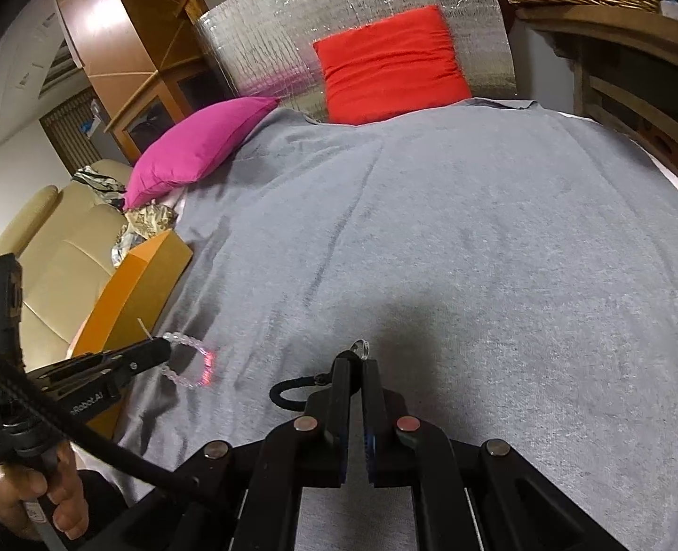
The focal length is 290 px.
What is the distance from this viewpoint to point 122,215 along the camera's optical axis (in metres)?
0.76

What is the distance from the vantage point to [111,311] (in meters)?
0.44

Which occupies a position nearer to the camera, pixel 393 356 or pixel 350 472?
pixel 350 472

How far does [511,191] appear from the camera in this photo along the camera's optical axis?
26.1cm

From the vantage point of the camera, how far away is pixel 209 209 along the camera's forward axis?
1.917 feet

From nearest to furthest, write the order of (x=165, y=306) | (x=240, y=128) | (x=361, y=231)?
1. (x=361, y=231)
2. (x=165, y=306)
3. (x=240, y=128)

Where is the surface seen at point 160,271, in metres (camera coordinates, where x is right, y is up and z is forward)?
(-0.275, 0.010, 0.383)

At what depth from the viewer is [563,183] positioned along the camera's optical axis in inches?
9.45

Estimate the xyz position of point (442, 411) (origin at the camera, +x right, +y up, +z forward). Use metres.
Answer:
(0.063, -0.083, 0.154)

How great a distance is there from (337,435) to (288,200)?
1.334ft

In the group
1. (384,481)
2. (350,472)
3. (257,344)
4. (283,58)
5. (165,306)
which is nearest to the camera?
(384,481)

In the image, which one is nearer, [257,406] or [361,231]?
[257,406]

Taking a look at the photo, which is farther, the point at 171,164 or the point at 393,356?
the point at 171,164

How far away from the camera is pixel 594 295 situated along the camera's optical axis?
0.507 ft

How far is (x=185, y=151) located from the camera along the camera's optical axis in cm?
51.6

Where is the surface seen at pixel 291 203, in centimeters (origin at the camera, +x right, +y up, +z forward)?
(-7.1, 10.8, 42.3)

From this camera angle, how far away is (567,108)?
0.63 meters

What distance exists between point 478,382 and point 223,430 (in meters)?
0.20

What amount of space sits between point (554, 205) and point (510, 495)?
0.29 meters

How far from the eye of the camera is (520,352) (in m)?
0.16

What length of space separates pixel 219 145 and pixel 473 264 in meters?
0.56

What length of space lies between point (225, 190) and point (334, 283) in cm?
46.5

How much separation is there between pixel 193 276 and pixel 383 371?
319 millimetres
